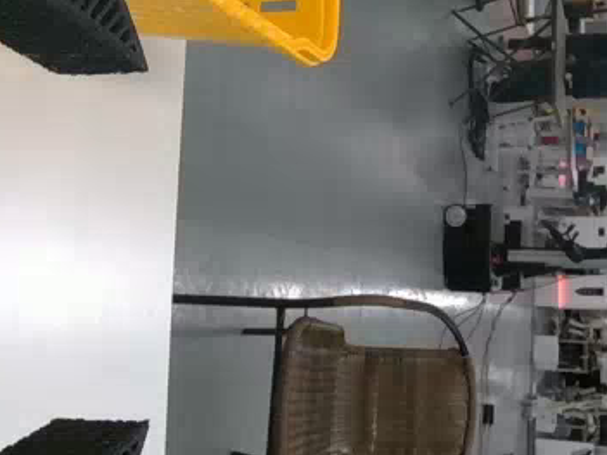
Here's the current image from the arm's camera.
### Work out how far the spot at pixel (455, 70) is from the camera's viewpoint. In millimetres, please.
About 4841 millimetres.

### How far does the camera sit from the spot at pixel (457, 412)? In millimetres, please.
Maybe 1811 millimetres.

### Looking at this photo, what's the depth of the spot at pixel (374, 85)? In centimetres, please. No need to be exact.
327 centimetres or so.

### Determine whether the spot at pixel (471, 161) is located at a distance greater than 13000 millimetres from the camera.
no

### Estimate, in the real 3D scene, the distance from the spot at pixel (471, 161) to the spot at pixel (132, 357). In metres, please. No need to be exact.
Around 4.99 metres.

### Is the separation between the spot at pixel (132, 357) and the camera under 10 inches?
no

